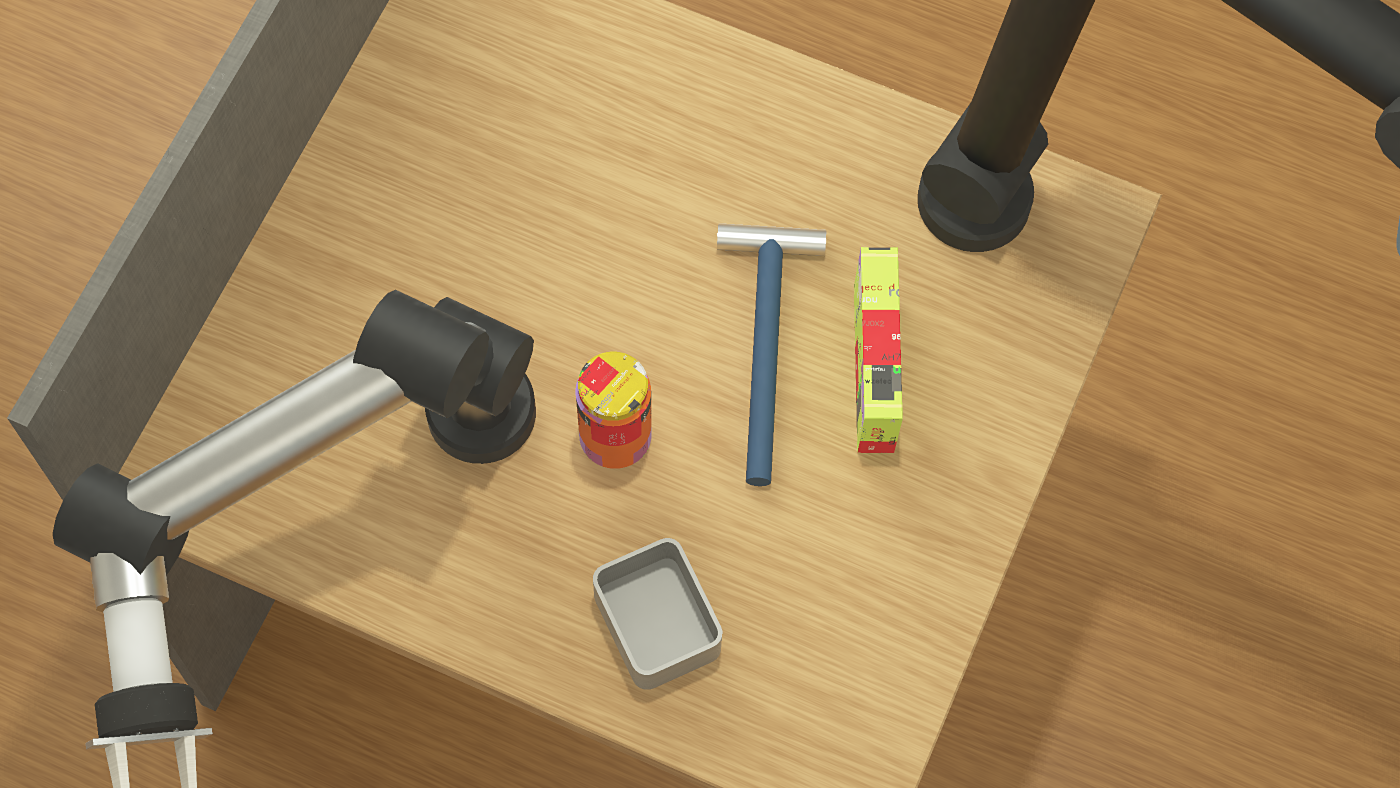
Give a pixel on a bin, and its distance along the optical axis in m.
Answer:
[657,613], 2.315 m

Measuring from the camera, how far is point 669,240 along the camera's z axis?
8.101ft

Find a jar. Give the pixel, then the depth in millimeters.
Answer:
(614,410), 2247 millimeters

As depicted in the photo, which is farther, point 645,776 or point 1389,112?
point 645,776

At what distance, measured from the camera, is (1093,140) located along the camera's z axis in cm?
333.2

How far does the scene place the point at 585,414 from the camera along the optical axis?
7.434 ft

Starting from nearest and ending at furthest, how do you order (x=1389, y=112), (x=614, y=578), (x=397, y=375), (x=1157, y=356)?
1. (x=1389, y=112)
2. (x=397, y=375)
3. (x=614, y=578)
4. (x=1157, y=356)

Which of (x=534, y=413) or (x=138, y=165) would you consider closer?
(x=534, y=413)

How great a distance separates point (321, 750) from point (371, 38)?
36.86 inches

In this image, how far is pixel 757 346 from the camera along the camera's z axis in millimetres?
2402

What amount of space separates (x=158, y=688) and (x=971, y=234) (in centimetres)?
92.7

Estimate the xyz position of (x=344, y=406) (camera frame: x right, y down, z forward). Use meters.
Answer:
(-0.306, 0.011, 2.074)

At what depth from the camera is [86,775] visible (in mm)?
2974

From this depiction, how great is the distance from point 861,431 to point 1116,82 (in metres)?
1.213

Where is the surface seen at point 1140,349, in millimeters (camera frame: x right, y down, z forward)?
(587, -59, 3213)

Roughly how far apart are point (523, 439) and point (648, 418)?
5.53 inches

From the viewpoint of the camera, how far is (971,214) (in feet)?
7.894

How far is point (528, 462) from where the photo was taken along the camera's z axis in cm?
237.5

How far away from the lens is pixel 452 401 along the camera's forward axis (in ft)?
6.841
